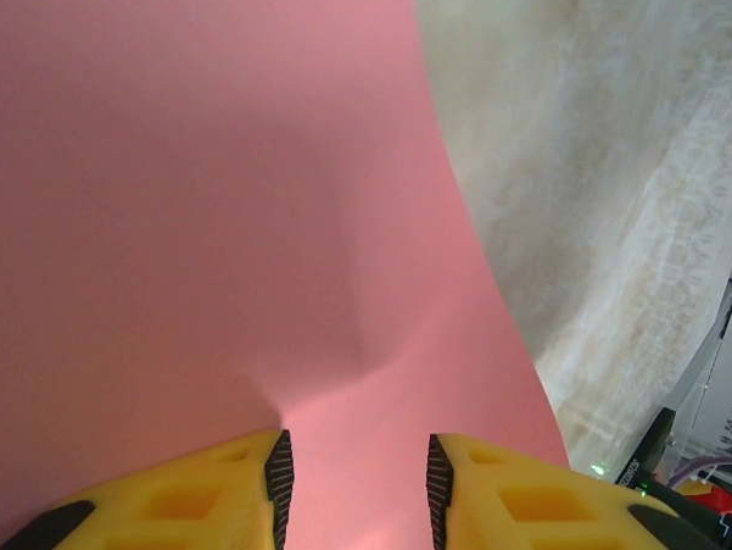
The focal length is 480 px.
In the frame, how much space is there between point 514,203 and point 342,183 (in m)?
0.063

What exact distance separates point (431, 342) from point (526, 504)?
51 mm

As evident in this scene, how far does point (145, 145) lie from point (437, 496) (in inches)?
3.00

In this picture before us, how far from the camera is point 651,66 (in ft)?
0.549

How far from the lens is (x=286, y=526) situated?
3.94 inches

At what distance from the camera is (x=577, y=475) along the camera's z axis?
0.073 metres

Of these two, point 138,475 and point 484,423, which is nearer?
point 138,475

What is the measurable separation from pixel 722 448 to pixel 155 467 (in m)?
0.827

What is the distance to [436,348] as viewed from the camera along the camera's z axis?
12.2cm

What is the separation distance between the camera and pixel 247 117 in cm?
6.9

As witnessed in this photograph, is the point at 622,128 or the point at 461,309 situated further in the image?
the point at 622,128

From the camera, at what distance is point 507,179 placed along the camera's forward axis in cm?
12.3

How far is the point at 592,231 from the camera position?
0.176 m

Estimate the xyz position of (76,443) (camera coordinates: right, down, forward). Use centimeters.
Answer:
(-4.0, 2.3, 6.5)

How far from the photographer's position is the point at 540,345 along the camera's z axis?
0.576 feet

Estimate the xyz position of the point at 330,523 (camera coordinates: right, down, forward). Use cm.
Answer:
(-0.8, 5.9, 11.3)

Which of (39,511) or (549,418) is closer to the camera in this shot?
(39,511)

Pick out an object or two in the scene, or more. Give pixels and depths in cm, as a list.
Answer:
- sheet [218, 203]: 6.9 cm
